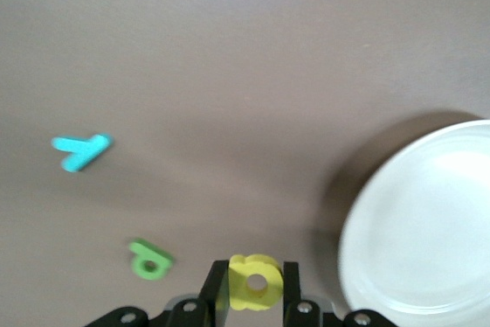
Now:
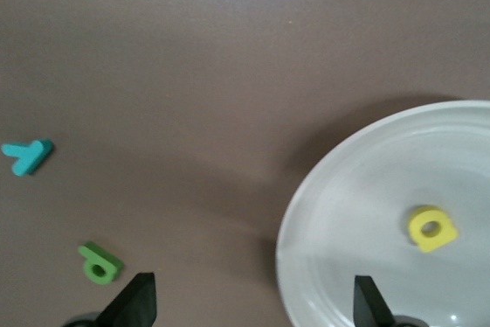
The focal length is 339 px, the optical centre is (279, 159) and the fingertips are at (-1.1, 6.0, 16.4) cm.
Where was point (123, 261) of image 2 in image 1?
[176, 257]
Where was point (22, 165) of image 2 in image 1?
[75, 160]
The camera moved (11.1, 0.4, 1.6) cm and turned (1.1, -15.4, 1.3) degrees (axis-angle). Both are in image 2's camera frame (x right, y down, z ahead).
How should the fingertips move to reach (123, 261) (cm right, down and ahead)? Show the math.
Match in image 1: (176, 257)
Lens distortion: small
With the camera's turn undone = (176, 257) rotated by (-1.1, 15.4, -1.3) degrees = (272, 261)
Disparity in x = 272 - 123 = 149 px
Pixels from centre = 272 - 279 = -7 px
Depth = (focal length · move right - pixels from centre · move ahead) / disparity = (339 · 11.1 - (-7) · 1.6) / 149 = (3762.9 - (-11.2)) / 149 = 3774.1 / 149 = 25.3 cm
Right of the camera ≈ -11.8 cm
Down from the camera ≈ 7.7 cm
From the fingertips = (right, down, depth) - fingertips = (-11.8, 7.7, 25.3) - (-1.1, 6.0, 16.4) = (-10.7, 1.7, 8.9) cm
Would the fingertips close on that exact spot? no
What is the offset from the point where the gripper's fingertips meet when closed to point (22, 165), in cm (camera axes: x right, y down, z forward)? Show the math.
Match in image 1: (75, 160)
Lens distortion: small
With the camera's turn undone = (75, 160) rotated by (-1.1, 15.4, -1.3) degrees = (184, 169)
Disparity in x = 184 - 22 = 162 px
Pixels from centre = 184 - 279 = -95 px
Depth = (focal length · move right - pixels from centre · move ahead) / disparity = (339 · 11.1 - (-95) · 1.6) / 162 = (3762.9 - (-152)) / 162 = 3914.9 / 162 = 24.2 cm
Right of the camera ≈ -18.7 cm
Down from the camera ≈ 0.4 cm
From the fingertips = (right, down, depth) - fingertips = (-18.7, 0.4, 24.2) - (-1.1, 6.0, 16.4) = (-17.6, -5.6, 7.8) cm
Would the fingertips close on that exact spot? no
